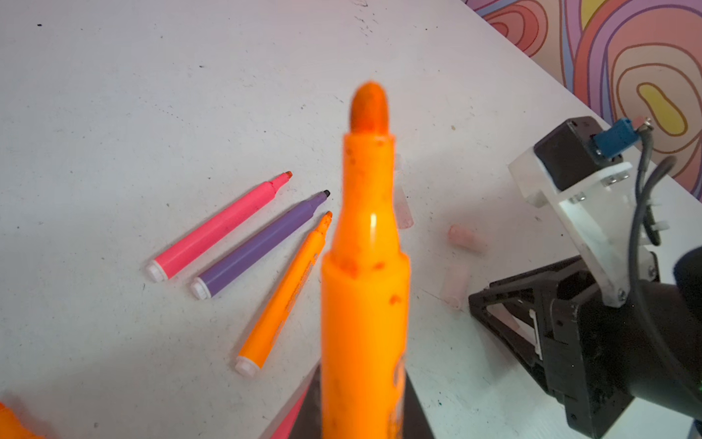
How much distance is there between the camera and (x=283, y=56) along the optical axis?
0.38 meters

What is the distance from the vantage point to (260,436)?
0.624ft

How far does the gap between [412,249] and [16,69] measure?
0.35m

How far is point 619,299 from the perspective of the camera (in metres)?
0.17

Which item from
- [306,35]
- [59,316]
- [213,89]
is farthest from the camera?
[306,35]

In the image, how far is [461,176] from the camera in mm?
352

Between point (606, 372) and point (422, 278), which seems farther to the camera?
point (422, 278)

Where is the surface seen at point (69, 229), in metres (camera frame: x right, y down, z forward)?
(-0.180, 0.005, 0.217)

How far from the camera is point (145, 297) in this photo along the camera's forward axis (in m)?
0.21

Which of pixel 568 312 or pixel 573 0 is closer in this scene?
pixel 568 312

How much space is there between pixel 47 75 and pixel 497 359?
0.42m

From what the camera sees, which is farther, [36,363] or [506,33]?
[506,33]

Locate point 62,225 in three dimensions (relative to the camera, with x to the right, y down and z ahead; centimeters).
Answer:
(-18.4, 0.3, 21.7)

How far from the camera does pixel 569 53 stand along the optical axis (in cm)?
58.7

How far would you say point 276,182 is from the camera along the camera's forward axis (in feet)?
0.88

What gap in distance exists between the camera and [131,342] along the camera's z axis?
0.20 meters

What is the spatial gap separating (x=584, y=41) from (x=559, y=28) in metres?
0.05

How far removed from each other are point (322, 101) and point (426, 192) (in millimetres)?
145

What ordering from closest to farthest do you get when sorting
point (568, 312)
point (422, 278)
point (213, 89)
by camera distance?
point (568, 312) < point (422, 278) < point (213, 89)

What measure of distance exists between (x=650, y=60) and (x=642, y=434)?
52.8 cm

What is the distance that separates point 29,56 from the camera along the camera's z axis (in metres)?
0.28

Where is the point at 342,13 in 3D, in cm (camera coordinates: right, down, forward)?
(-1.2, -28.7, 47.5)

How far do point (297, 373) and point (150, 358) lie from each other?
8.3cm
